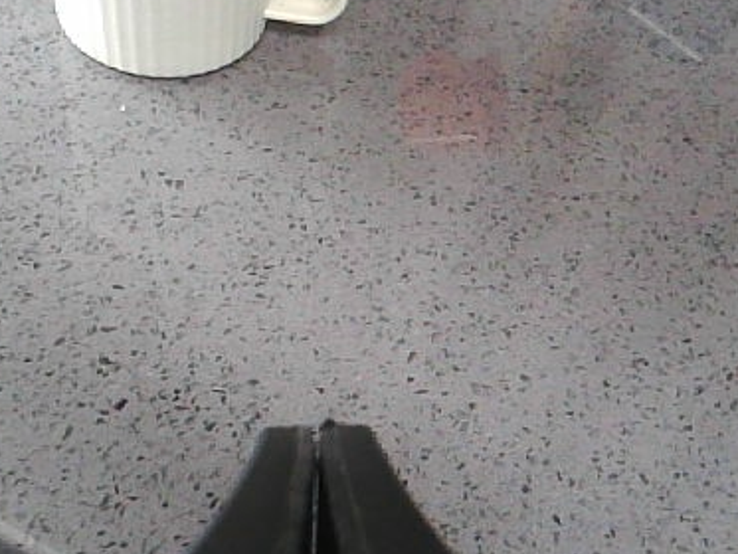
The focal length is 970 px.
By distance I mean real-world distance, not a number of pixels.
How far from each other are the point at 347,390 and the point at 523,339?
0.055 metres

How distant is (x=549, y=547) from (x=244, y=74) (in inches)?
7.34

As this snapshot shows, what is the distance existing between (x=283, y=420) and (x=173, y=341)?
0.126ft

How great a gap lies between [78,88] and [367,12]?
0.113 m

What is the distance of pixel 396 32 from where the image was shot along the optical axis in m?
0.362

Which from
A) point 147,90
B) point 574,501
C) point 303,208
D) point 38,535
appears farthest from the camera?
point 147,90

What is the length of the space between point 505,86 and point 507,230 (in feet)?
0.232

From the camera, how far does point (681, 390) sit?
0.903ft

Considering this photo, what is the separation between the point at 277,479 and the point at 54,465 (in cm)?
15.5

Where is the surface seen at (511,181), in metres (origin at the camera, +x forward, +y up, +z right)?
(0.320, 0.031, 0.046)

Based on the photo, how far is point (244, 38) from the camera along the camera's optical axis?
13.03 inches

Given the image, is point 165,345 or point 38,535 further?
point 165,345

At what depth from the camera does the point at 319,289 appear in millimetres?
280

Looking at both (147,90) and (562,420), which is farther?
(147,90)

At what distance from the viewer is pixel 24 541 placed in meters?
0.223

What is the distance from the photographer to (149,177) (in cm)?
29.8

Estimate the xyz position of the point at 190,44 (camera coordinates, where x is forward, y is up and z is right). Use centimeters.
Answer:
(31.7, 7.6, -5.9)

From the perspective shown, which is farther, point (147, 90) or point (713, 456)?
point (147, 90)

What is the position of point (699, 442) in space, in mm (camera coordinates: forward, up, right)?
(265, -44, 87)

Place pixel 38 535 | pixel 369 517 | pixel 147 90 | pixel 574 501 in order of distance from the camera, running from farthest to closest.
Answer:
pixel 147 90 > pixel 574 501 > pixel 38 535 > pixel 369 517

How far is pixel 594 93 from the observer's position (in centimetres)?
35.5

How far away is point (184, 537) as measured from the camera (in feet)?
0.745

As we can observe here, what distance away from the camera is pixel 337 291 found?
0.280 metres
